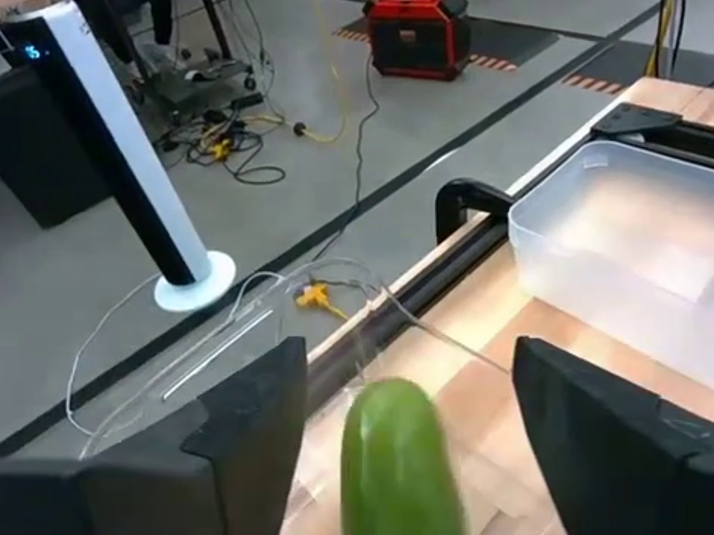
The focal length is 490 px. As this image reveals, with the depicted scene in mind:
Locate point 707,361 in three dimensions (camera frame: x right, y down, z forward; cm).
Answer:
(20.6, 5.5, 28.1)

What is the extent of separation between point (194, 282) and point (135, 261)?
1.397ft

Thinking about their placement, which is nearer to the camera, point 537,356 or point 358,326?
point 537,356

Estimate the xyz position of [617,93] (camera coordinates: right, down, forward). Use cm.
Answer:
(115.6, -77.4, 214.1)

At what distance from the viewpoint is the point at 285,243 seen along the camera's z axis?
184.6cm

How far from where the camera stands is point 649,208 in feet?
1.272

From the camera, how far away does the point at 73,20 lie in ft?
3.620

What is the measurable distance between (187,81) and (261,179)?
1127 mm

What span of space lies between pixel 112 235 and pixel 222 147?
27.27 inches

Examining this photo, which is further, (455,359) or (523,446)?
(455,359)

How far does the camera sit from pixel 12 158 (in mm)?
2075

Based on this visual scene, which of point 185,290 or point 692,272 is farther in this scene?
point 185,290

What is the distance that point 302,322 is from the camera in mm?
1552

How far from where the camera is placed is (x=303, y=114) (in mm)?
2600

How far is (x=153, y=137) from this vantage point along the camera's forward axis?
270.6cm

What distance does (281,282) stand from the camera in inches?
66.67

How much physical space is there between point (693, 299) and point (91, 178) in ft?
8.170
